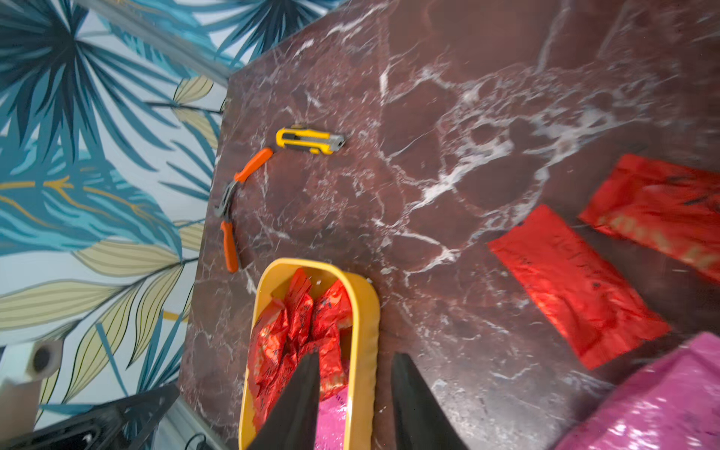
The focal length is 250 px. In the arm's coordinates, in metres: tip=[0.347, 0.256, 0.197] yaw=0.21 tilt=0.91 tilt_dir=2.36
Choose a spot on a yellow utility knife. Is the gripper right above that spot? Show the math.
Yellow utility knife: at (298, 138)
Where the gripper would land: (468, 323)
Gap right in the picture ≈ -0.226 m
Gap up in the picture ≈ 0.252 m
Picture right, in the arm's axes = (cos(yaw), sin(yaw)) = (cos(0.21), sin(0.21)) = (0.978, 0.208)
Picture up, in the arm's axes = (-sin(yaw), cos(yaw)) = (-0.208, 0.978)
Move = gap right × picture right + gap up × picture up = -0.226 × (0.978, 0.208) + 0.252 × (-0.208, 0.978) = (-0.273, 0.199) m
New position = tip + move = (0.347, 0.256) + (-0.273, 0.199) = (0.074, 0.455) m
Length of the move = √((-0.273)² + 0.199²) = 0.338 m
Lined up (within 0.02 m)? 0.338 ≥ 0.02, so no
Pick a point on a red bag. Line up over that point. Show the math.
Red bag: at (581, 293)
Where the gripper would land: (468, 323)
Gap right in the picture ≈ 0.083 m
Gap up in the picture ≈ 0.026 m
Picture right, in the arm's axes = (cos(yaw), sin(yaw)) = (cos(0.21), sin(0.21)) = (0.978, 0.208)
Picture up, in the arm's axes = (-sin(yaw), cos(yaw)) = (-0.208, 0.978)
Move = gap right × picture right + gap up × picture up = 0.083 × (0.978, 0.208) + 0.026 × (-0.208, 0.978) = (0.076, 0.043) m
New position = tip + move = (0.347, 0.256) + (0.076, 0.043) = (0.423, 0.299) m
Length of the move = √(0.076² + 0.043²) = 0.087 m
Lined up before moving (within 0.02 m)? 0.087 ≥ 0.02, so no
